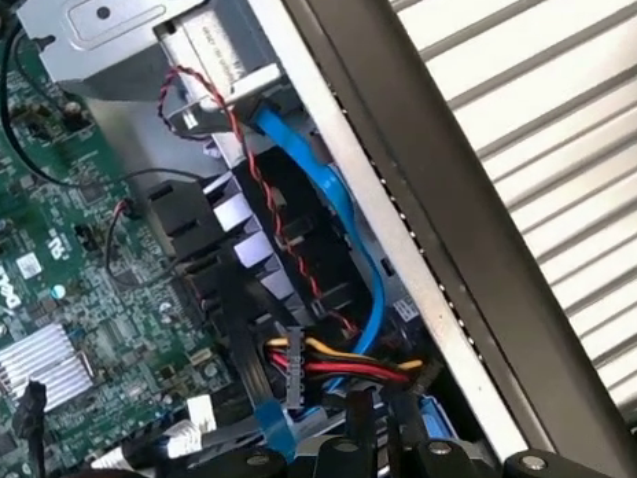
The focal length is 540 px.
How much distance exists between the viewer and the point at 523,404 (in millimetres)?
182

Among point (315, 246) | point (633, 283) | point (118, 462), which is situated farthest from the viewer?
point (633, 283)

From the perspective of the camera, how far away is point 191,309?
0.332m

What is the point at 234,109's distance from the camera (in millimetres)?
204

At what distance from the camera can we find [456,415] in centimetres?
19.6

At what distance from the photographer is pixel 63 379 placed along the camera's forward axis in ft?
1.051

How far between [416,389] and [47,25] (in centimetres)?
23.8

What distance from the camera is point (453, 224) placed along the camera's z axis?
186 millimetres

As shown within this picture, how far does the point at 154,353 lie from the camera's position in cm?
33.2

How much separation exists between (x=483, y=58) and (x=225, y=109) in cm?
24.9

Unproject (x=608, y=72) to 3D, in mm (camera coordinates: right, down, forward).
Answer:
(207, -119, 379)

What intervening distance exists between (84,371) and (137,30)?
19.6 cm

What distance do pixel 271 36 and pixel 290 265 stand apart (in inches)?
4.01

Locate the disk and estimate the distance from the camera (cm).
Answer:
(438, 418), 19.7 cm

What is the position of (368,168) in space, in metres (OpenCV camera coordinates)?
(0.018, -0.025, 0.189)

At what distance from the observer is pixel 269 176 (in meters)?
0.258

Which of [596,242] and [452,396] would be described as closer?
[452,396]

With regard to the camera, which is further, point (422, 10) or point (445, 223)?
point (422, 10)
